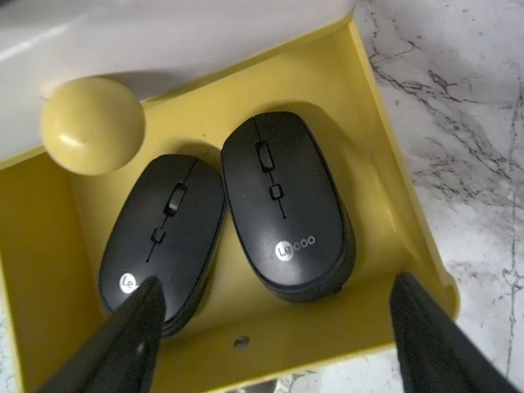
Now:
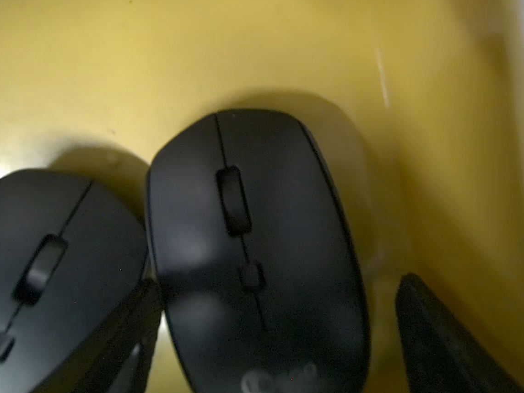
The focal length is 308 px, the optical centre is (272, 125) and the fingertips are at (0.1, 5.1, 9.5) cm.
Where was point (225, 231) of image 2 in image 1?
[261, 170]
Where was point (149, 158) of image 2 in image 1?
[221, 145]
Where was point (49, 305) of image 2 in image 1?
[180, 217]
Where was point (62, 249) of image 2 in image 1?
[184, 190]
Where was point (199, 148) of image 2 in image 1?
[246, 133]
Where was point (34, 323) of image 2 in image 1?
[173, 225]
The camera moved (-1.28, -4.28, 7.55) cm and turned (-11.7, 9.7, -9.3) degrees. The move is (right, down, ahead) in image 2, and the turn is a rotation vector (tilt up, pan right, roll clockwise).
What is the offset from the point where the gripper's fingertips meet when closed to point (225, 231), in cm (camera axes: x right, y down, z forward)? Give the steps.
Same point in image 1: (261, 170)
Lens distortion: small
Without the rotation = (261, 170) rotated by (11.7, -9.7, 9.3) degrees = (206, 100)
Parallax in y = 100 - 231 = -131 px
Pixels from centre = 100 - 125 = -25 px
Depth = (focal length * move down - pixels from centre * move ahead) / parallax = (308 * (-4.28) - (-25) * 7.55) / (-131) = (-1318.24 - (-188.75)) / (-131) = -1129.49 / (-131) = 8.6 cm
Right of the camera ≈ -1.3 cm
Down from the camera ≈ 2.8 cm
From the fingertips = (right, down, depth) - fingertips = (-1.3, 2.8, 8.6) - (0.1, 5.1, 9.5) = (-1.4, -2.3, -0.9) cm
Between the fingers? no
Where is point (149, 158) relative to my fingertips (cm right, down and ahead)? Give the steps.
Same point in image 1: (221, 145)
Lens distortion: small
Without the rotation = (221, 145) rotated by (11.7, -9.7, 9.3) degrees = (167, 68)
Parallax in y = 68 - 158 = -90 px
Pixels from centre = 68 - 125 = -57 px
Depth = (focal length * move down - pixels from centre * move ahead) / parallax = (308 * (-4.28) - (-57) * 7.55) / (-90) = (-1318.24 - (-430.35)) / (-90) = -887.89 / (-90) = 9.9 cm
Right of the camera = (x - centre x) * depth / focal length = (149 - 272) * 9.9 / 308 = -4.0 cm
Down from the camera = (y - centre y) * depth / focal length = (158 - 125) * 9.9 / 308 = 1.1 cm
From the fingertips = (right, down, depth) - fingertips = (-4.0, 1.1, 9.9) - (0.1, 5.1, 9.5) = (-4.1, -4.0, 0.4) cm
Between the fingers? no
